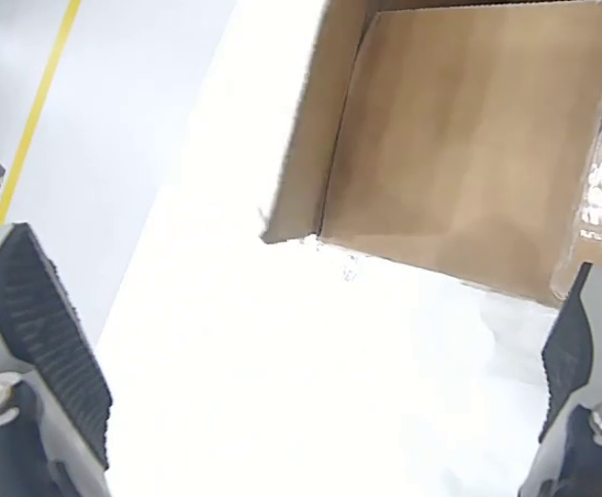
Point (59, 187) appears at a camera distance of 1999 mm.
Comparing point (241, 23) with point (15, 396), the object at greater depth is point (241, 23).
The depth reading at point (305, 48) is 504 mm.
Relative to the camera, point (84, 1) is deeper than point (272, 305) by 1552 mm.
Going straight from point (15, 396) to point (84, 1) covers 2356 mm.
